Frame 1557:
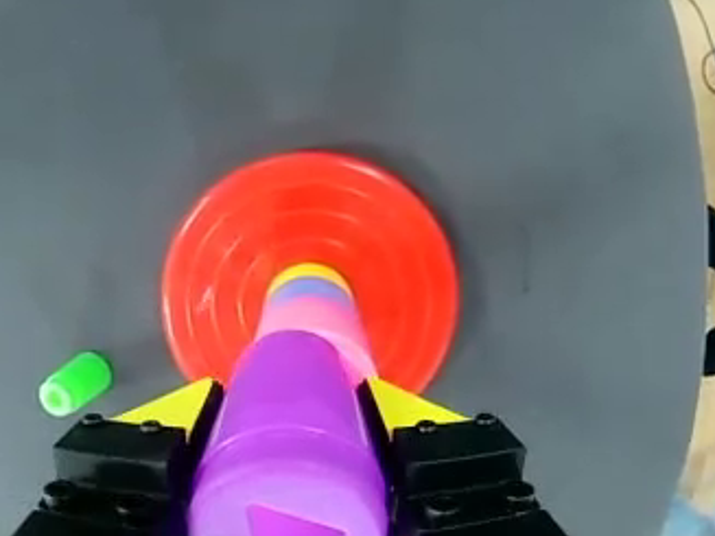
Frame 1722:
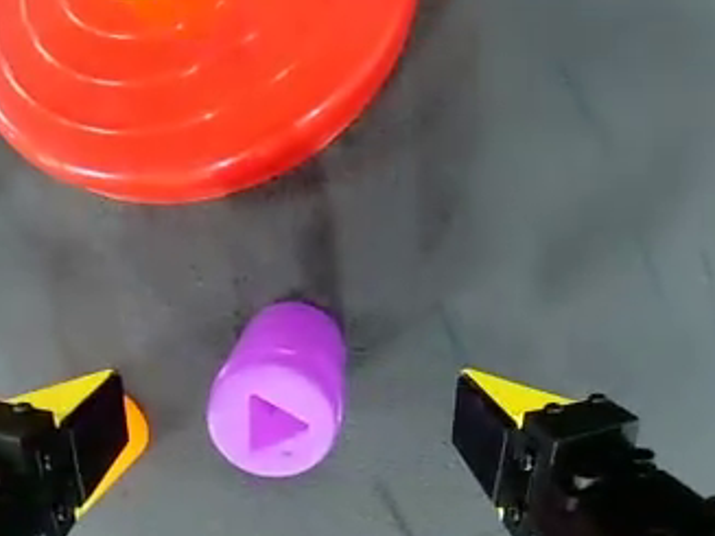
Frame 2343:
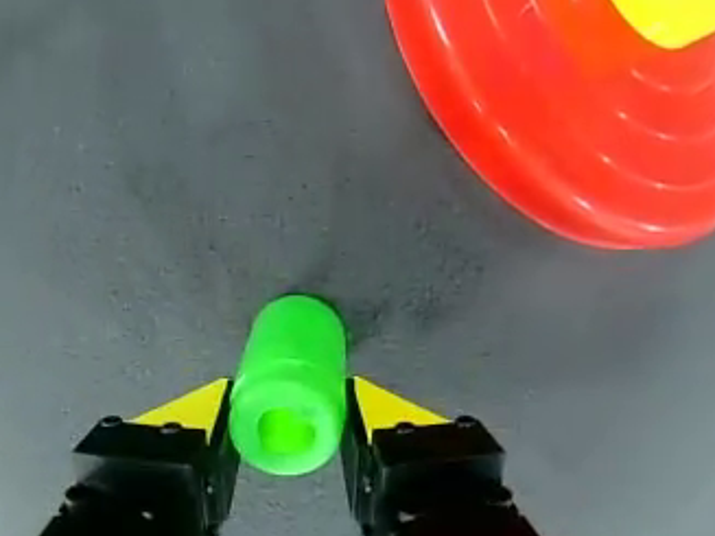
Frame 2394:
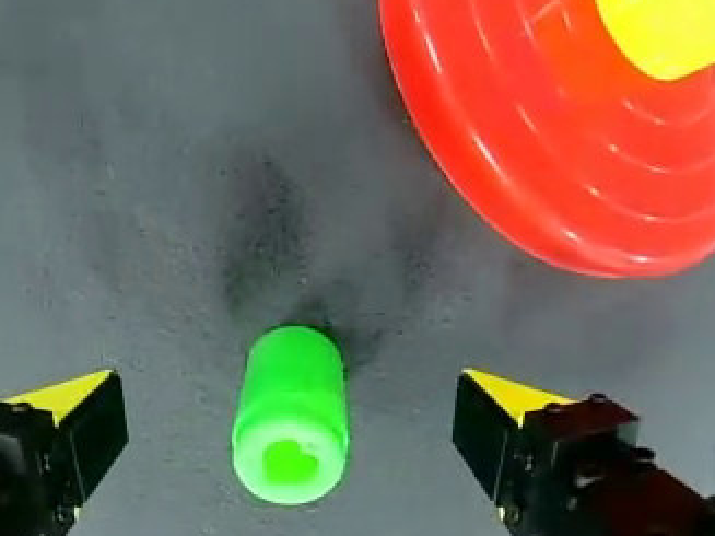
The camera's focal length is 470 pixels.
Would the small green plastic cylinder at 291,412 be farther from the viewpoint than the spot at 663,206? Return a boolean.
False
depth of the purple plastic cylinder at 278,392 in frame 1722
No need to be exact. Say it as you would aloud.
Four inches.
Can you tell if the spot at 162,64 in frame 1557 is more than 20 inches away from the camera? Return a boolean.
False
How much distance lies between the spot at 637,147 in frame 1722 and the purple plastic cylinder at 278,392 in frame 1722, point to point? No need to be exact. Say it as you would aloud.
Six inches.
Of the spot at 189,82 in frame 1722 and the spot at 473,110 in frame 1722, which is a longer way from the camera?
The spot at 473,110 in frame 1722.
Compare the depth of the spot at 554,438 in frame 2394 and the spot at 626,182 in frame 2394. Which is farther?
The spot at 626,182 in frame 2394.
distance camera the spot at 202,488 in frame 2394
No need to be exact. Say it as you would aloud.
Five inches.
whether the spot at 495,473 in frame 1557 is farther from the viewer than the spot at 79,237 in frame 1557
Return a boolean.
False
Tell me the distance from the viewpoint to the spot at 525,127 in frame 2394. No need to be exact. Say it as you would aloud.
Four inches.
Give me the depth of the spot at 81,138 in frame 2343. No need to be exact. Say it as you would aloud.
Five inches.
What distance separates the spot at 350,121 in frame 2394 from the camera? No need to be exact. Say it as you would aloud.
Five inches.
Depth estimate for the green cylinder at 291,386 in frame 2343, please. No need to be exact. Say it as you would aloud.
Three inches.
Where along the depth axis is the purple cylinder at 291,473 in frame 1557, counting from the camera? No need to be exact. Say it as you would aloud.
Three inches.
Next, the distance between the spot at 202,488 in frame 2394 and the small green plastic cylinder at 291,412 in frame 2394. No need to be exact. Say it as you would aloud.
Three inches.
